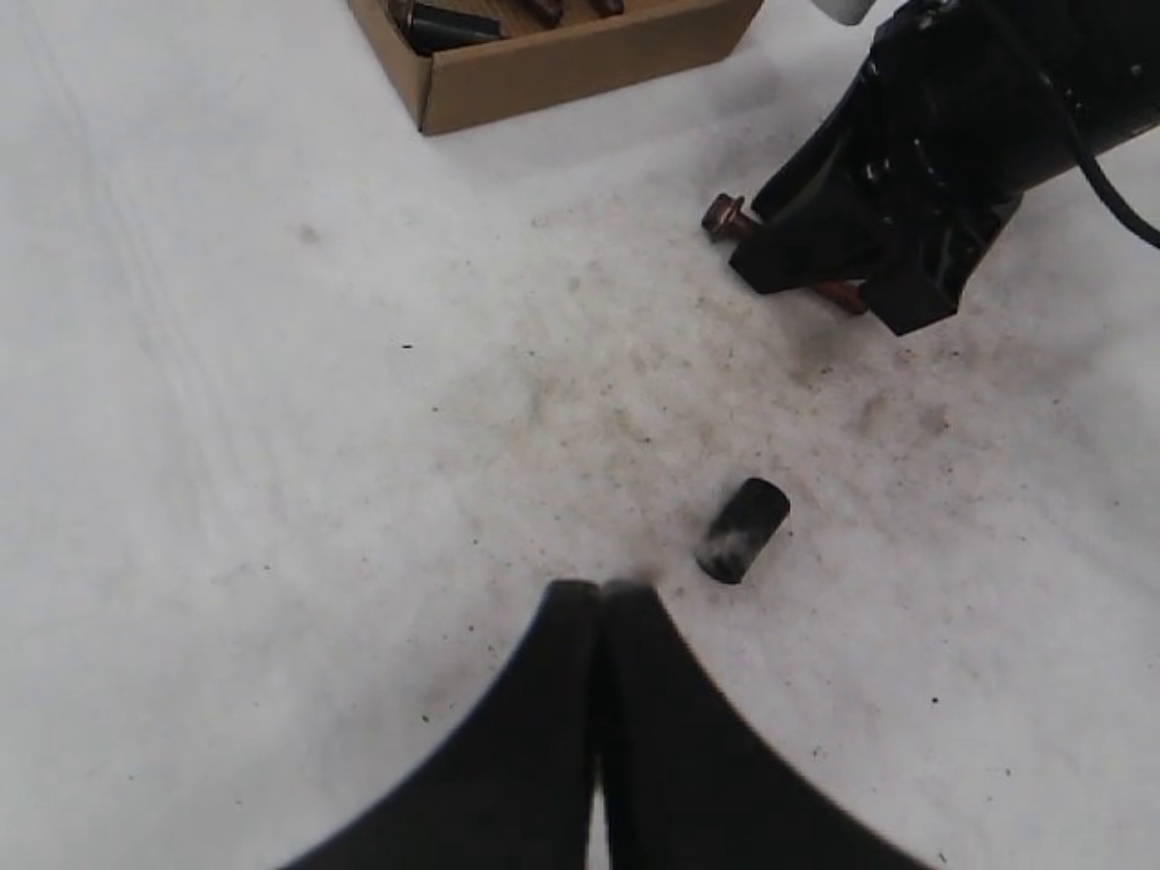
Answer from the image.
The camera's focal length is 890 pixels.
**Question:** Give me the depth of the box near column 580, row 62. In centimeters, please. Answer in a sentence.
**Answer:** Seen from the camera, the box near column 580, row 62 lies at a depth of 35.1 centimeters.

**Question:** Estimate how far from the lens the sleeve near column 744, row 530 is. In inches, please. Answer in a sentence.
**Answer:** The sleeve near column 744, row 530 appears at a camera distance of 11.5 inches.

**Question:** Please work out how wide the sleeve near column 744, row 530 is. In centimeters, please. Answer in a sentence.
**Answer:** Measured across, the sleeve near column 744, row 530 comes to 1.8 centimeters.

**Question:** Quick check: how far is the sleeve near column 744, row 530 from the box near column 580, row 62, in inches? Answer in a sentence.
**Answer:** Going straight from the sleeve near column 744, row 530 to the box near column 580, row 62 covers 7.5 inches.

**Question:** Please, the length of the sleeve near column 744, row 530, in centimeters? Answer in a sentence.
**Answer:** The estimate for the length of the sleeve near column 744, row 530 is 3.7 centimeters.

